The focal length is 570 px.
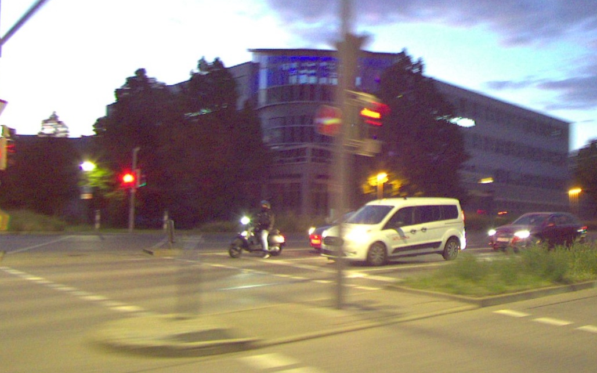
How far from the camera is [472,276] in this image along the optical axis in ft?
33.9

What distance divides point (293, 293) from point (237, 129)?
32.8 meters

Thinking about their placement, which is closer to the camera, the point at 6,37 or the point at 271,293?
the point at 271,293

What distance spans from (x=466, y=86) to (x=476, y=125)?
463 cm

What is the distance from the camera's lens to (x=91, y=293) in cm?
1038

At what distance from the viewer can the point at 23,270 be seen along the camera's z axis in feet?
46.4

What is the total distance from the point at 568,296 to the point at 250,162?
106 feet

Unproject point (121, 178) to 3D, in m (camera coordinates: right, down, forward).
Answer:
(-12.56, -0.54, 43.33)

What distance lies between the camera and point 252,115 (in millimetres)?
41517

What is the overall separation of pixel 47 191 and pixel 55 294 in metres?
52.8

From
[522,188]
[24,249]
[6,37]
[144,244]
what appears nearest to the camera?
[6,37]

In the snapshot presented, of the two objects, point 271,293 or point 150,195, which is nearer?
point 271,293

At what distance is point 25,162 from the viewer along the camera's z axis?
58.2m

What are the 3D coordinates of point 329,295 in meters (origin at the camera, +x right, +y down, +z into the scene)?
(0.55, 1.80, 9.80)

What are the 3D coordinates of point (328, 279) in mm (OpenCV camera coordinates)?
(642, 1885, 12077)

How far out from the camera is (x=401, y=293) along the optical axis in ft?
31.9

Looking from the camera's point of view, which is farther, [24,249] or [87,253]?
[24,249]

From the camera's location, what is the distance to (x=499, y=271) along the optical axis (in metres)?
10.6

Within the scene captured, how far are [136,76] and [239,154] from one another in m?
10.6

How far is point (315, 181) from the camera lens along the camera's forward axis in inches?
1775

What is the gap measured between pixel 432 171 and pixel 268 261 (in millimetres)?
27963

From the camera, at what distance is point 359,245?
589 inches

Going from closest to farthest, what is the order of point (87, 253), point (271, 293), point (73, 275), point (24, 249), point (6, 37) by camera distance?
point (271, 293) → point (73, 275) → point (6, 37) → point (87, 253) → point (24, 249)
